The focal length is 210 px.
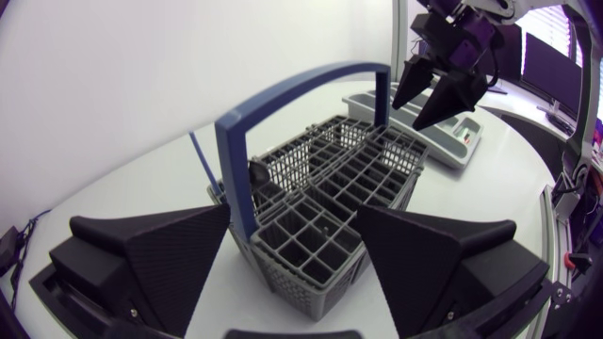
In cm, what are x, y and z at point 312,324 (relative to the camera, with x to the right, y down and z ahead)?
(2.1, 18.4, 17.6)

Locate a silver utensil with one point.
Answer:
(259,171)

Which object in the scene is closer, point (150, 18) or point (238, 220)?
point (238, 220)

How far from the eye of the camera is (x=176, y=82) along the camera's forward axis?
1.696 ft

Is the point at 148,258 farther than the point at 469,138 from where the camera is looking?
No

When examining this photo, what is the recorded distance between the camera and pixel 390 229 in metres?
0.076

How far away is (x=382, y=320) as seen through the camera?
0.166 metres

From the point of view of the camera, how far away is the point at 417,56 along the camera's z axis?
25.6cm

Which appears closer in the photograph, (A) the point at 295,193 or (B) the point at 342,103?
(A) the point at 295,193

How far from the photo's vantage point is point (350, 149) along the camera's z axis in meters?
0.229

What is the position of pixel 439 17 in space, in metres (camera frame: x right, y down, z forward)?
(0.179, -0.166, 0.173)

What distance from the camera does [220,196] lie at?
0.618ft

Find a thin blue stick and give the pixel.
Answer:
(203, 163)

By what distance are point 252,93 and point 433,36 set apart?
603 mm

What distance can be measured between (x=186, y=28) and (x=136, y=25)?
14.9cm

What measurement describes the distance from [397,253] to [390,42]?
4.801 ft

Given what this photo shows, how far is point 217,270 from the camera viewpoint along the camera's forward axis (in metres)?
0.238

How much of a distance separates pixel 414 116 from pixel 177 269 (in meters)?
0.547

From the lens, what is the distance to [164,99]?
50.9 centimetres
